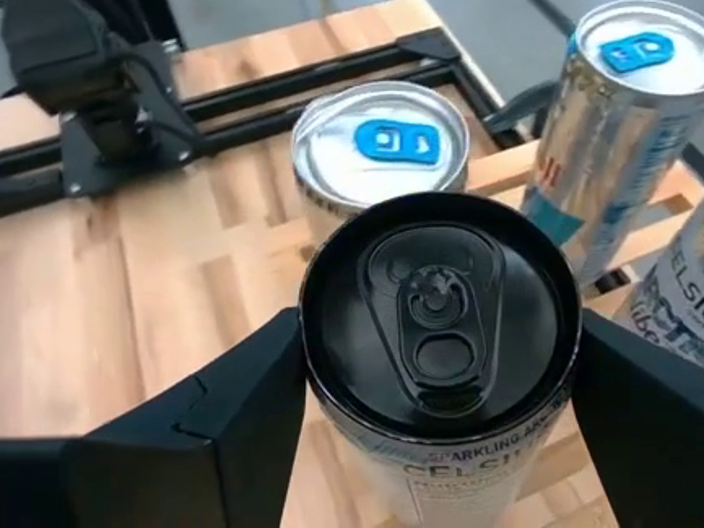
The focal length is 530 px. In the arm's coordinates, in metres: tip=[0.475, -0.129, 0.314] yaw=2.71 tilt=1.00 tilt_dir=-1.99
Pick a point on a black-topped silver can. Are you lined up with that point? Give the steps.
Black-topped silver can: at (438, 325)
Going straight down, the gripper lands at: (441, 327)
Offset right in the picture ~ -0.002 m
Offset up in the picture ~ -0.006 m
Picture right, in the arm's axes = (cos(yaw), sin(yaw)) = (cos(2.71), sin(2.71)) = (-0.908, 0.418)
Picture up, in the arm's axes = (-sin(yaw), cos(yaw)) = (-0.418, -0.908)
Move = offset right * picture right + offset up * picture up = -0.002 * (-0.908, 0.418) + (-0.006) * (-0.418, -0.908) = (0.004, 0.005) m
New position = tip + move = (0.475, -0.129) + (0.004, 0.005) = (0.479, -0.124) m
Length of the move = sqrt(0.004**2 + 0.005**2) = 0.006 m
Lined up (within 0.02 m)? 0.006 < 0.02, so yes
